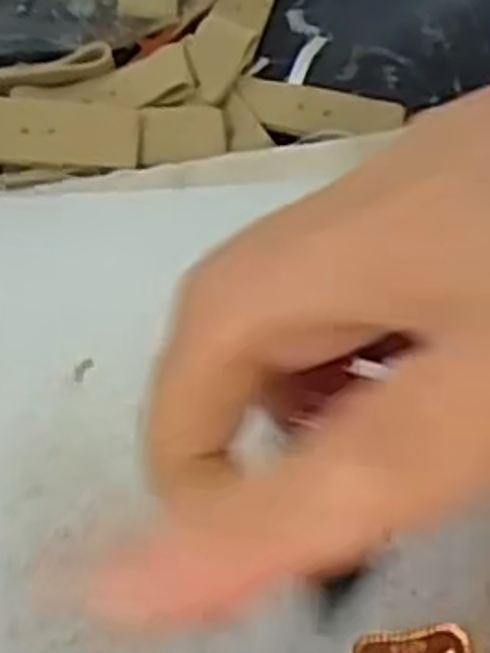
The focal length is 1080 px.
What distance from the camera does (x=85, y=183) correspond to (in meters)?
0.338

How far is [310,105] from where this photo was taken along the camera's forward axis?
1.222 feet

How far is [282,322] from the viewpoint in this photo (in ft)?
0.494

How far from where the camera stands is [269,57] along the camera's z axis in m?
0.397

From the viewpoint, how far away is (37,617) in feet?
0.816

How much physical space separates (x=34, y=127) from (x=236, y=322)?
0.691ft

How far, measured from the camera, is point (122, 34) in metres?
0.378

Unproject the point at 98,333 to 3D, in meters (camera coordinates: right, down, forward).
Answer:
(-0.039, 0.002, 0.284)

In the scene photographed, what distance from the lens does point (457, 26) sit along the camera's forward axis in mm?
400

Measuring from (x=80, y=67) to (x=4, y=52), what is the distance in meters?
0.032

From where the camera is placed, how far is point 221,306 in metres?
0.151

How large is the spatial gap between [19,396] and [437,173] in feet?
0.499

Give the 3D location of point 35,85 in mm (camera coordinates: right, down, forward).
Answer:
(-69, -80, 358)

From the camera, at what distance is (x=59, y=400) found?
0.276 m

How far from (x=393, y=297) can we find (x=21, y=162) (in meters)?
0.216

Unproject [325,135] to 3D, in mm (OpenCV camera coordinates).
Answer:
(27, -64, 367)

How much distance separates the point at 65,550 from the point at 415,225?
5.52 inches
